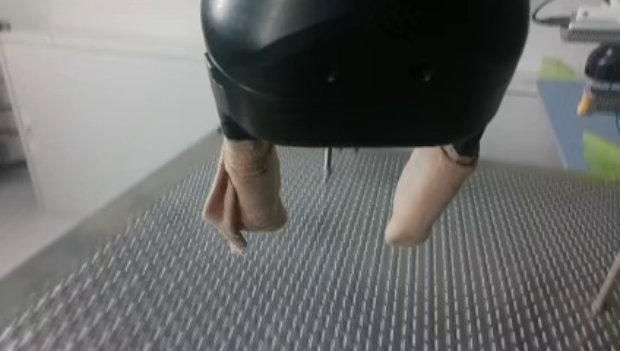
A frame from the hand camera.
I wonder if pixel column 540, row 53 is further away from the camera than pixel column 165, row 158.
nope
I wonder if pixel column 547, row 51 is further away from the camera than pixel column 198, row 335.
yep
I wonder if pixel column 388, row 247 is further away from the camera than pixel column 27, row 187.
nope
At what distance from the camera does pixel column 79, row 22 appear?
about 59.4 inches
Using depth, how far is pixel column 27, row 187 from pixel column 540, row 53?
about 82.0 inches
